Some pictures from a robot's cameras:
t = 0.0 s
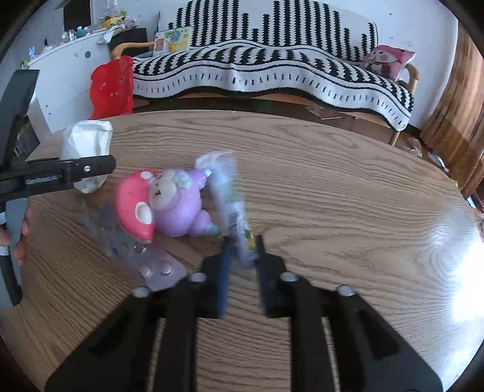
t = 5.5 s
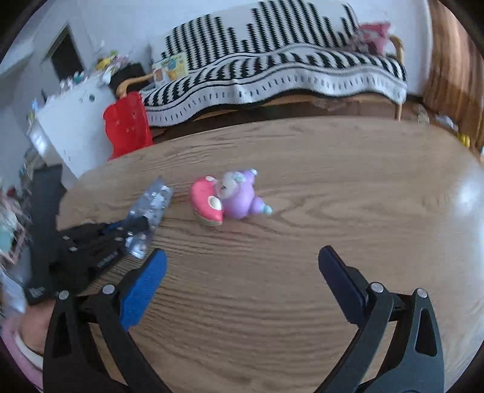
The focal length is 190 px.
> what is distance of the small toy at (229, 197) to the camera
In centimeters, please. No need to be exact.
17
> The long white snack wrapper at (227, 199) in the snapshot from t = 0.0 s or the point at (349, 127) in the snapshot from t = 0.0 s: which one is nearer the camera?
long white snack wrapper at (227, 199) in the snapshot from t = 0.0 s
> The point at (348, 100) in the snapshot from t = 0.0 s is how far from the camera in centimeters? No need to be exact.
63
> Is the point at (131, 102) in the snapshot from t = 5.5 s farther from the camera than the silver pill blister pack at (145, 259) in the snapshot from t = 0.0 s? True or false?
true
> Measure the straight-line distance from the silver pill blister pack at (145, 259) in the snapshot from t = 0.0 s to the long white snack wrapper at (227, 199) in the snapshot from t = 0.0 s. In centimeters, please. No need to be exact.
8
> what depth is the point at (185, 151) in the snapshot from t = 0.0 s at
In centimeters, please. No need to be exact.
20
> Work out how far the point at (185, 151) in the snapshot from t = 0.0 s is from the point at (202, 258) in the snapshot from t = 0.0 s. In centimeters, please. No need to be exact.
13
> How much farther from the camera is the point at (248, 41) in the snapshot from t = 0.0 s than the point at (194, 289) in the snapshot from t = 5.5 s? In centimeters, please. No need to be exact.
70
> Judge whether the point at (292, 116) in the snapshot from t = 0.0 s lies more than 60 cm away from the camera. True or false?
true
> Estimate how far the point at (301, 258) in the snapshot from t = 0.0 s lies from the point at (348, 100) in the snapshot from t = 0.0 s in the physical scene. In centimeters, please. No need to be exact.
79
